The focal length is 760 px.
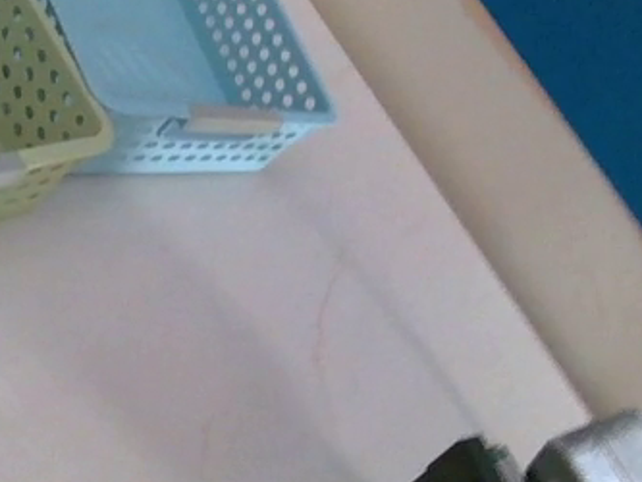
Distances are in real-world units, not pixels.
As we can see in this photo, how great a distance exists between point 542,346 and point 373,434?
11.20 inches

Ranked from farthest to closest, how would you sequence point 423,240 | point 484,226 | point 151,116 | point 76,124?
1. point 484,226
2. point 423,240
3. point 151,116
4. point 76,124

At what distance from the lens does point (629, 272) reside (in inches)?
28.49

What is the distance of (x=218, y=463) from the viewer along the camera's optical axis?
1.414 feet

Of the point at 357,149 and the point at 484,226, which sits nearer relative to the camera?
the point at 357,149

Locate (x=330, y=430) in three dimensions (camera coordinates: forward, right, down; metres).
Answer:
(0.504, 0.006, 0.127)

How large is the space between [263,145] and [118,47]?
0.135 m

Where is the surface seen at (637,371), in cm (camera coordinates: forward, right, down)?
(73.7, 29.1, 12.2)

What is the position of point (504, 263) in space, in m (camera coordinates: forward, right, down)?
(0.786, 0.181, 0.023)

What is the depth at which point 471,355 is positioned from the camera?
2.168 ft

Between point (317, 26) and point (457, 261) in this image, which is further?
point (317, 26)

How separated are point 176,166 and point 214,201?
1.69 inches

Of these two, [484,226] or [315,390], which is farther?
[484,226]

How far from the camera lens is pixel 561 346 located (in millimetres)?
772

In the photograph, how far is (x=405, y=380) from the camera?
1.922 ft

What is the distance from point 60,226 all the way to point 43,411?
0.120 metres

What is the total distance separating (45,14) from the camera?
421 millimetres

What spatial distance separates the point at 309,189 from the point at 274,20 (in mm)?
136

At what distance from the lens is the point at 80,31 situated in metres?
0.542

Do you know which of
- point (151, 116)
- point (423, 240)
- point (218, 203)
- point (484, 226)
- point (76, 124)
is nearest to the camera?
point (76, 124)

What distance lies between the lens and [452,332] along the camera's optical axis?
2.161ft

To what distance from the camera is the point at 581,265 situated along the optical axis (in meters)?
0.745

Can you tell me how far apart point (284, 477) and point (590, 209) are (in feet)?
1.370
